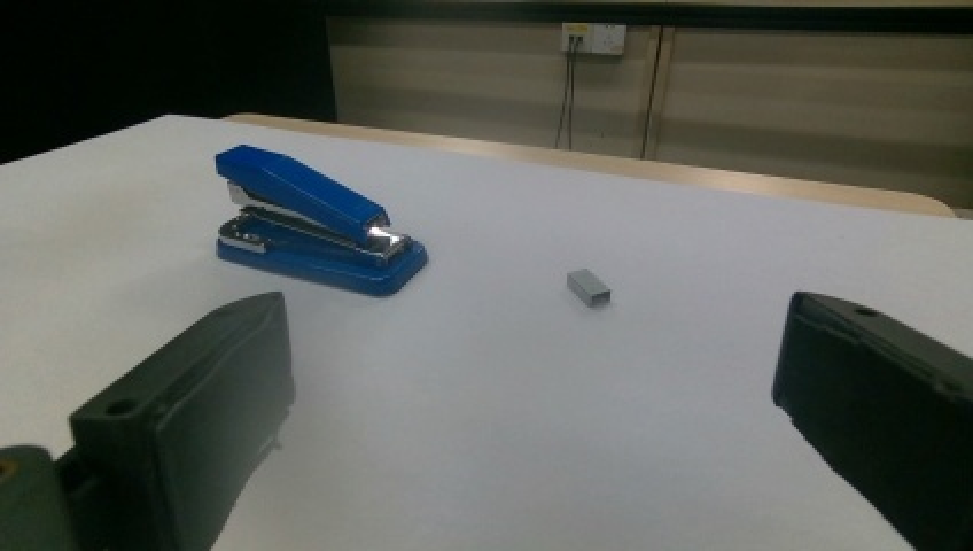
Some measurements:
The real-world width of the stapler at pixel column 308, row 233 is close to 6.0cm.
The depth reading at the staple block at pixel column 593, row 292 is 26.0cm.
